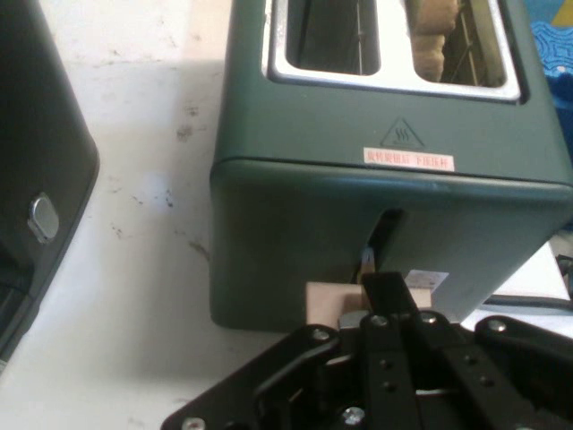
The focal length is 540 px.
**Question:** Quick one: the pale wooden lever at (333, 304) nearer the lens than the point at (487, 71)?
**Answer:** yes

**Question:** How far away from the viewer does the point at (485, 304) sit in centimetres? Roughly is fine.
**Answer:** 33 centimetres

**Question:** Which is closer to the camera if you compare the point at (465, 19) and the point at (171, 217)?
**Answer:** the point at (465, 19)

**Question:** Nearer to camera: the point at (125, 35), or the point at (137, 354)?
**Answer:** the point at (137, 354)

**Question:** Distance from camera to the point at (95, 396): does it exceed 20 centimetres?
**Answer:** yes

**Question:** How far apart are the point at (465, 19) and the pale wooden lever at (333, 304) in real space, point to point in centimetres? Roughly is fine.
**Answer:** 14 centimetres

